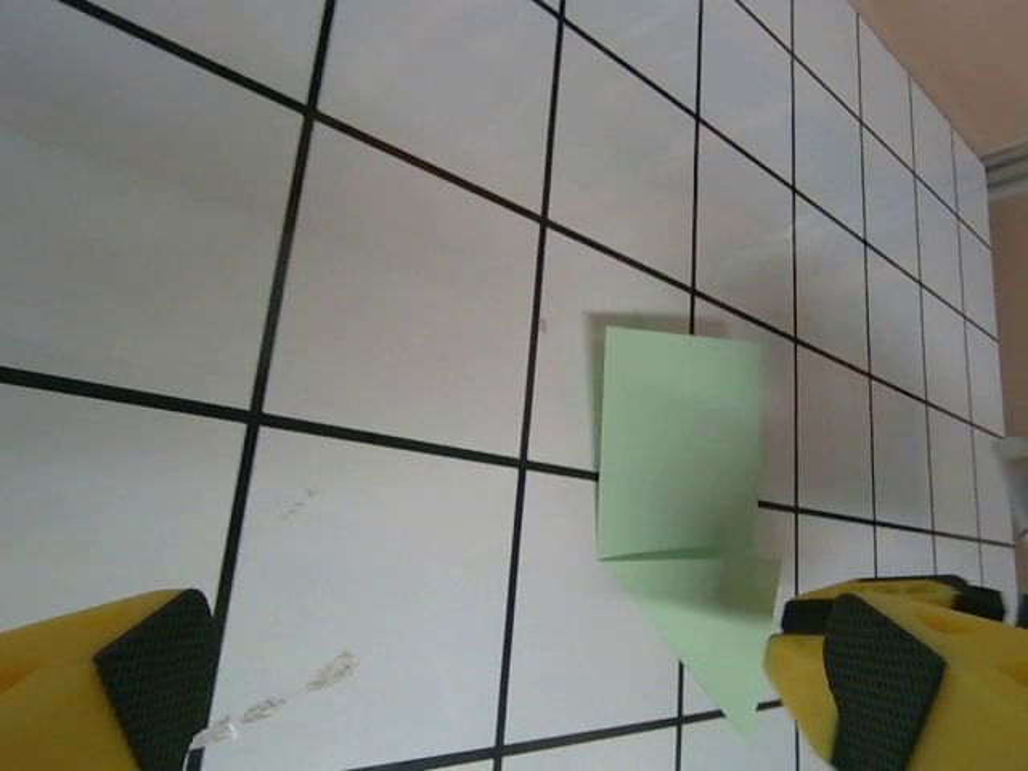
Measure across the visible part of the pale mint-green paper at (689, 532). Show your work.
Actual size ~ 15.3 cm
Opposite edges: (689, 336), (689, 669)
Size in the image = 669 - 336 = 333 px
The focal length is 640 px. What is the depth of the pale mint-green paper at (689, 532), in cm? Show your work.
Depth = focal length * actual size / size in the image = 640 * 15.3 / 333 = 29.4 cm
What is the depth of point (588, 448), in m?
0.26
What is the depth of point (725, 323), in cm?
33.6
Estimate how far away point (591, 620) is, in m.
0.25
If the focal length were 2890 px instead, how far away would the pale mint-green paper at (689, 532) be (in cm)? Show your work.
Depth = focal length * actual size / size in the image = 2890 * 15.3 / 333 = 132.8 cm
